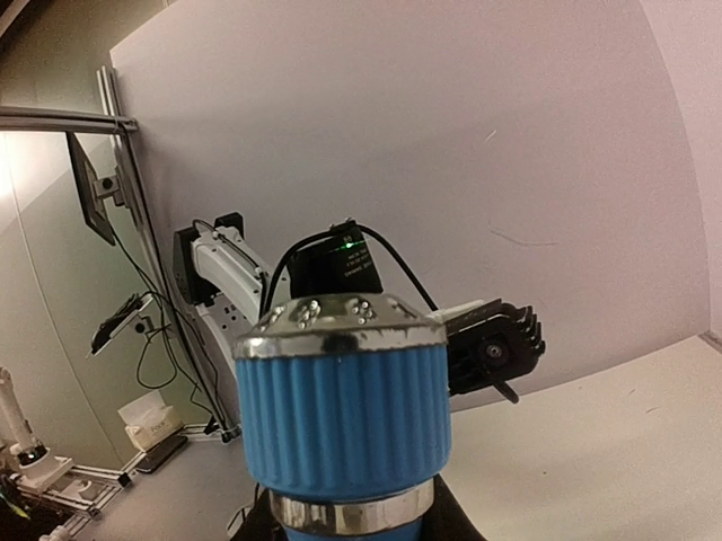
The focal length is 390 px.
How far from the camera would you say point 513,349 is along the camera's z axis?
17.6 centimetres

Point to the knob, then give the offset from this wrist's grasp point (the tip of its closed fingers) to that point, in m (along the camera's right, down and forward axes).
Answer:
(339, 417), offset (-0.004, -0.029, -0.038)

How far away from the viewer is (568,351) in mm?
621

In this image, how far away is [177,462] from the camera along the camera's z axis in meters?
0.752

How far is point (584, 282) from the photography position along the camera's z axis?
0.593 meters

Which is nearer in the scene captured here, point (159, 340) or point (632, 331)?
point (632, 331)

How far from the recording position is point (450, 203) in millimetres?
620

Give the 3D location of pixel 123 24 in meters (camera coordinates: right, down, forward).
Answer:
(-0.835, -0.901, 1.047)

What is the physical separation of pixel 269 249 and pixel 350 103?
0.301 metres

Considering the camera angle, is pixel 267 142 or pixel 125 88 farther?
pixel 125 88

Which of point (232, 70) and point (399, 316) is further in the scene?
point (232, 70)

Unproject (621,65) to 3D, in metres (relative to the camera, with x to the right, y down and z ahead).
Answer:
(0.465, -0.356, 0.498)

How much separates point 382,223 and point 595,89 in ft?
1.459

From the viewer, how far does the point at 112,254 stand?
4.167 feet

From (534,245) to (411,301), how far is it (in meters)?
0.233

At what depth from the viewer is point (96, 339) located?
25.65 inches

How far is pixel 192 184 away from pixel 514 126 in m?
0.605

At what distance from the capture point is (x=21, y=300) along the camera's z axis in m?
1.494
